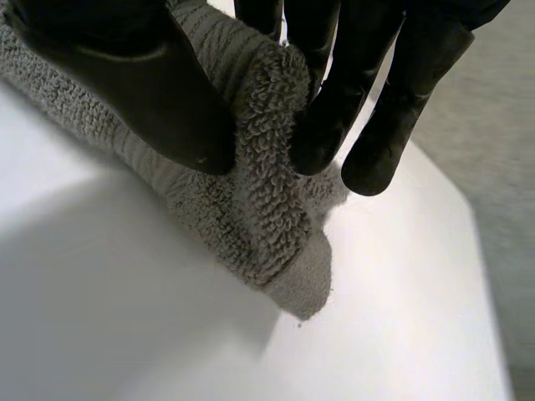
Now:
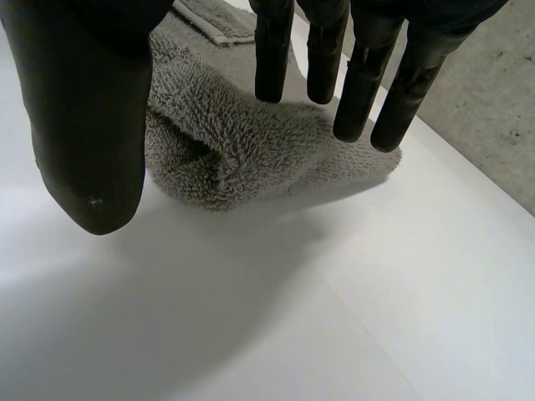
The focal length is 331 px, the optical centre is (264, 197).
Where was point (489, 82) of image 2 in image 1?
out of view
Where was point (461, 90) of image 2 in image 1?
out of view
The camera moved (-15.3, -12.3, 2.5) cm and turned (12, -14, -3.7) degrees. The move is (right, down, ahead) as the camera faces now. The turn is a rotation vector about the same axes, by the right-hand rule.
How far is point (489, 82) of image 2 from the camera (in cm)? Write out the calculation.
Match in image 1: out of view, so can't triangulate
Depth ≈ 54.7 cm
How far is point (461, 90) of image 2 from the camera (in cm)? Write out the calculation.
Match in image 1: out of view, so can't triangulate
Depth ≈ 57.6 cm
